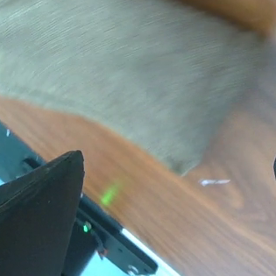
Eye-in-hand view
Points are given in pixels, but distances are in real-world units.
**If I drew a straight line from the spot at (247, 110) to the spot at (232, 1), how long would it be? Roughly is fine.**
6 cm.

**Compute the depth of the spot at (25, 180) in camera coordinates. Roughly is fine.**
11 cm.

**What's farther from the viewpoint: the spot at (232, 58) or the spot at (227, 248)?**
The spot at (227, 248).

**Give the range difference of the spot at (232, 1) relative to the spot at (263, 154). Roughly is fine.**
-6 cm.

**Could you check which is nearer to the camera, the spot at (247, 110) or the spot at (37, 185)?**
The spot at (37, 185).

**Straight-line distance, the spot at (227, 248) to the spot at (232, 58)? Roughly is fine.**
21 cm.

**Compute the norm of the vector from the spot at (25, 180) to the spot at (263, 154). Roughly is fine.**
14 cm.

